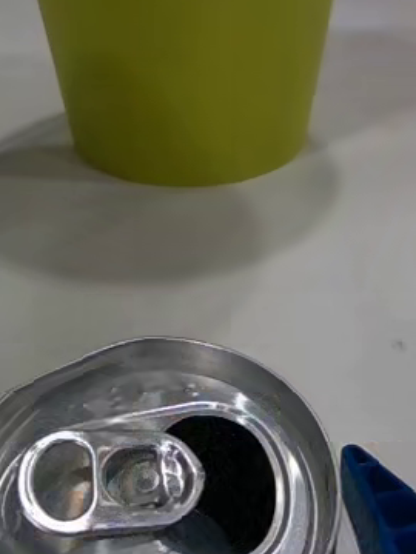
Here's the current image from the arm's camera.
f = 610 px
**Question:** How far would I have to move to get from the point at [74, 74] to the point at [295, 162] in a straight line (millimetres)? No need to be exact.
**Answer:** 140 millimeters.

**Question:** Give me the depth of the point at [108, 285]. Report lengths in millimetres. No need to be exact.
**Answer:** 283 millimeters.

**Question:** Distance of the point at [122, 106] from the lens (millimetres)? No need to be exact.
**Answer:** 332 millimeters.

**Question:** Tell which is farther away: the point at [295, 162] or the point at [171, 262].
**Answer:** The point at [295, 162].

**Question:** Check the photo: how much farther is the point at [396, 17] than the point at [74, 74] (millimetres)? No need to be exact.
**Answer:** 294 millimeters.

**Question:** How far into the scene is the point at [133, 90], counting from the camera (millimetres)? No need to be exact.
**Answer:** 322 millimeters.

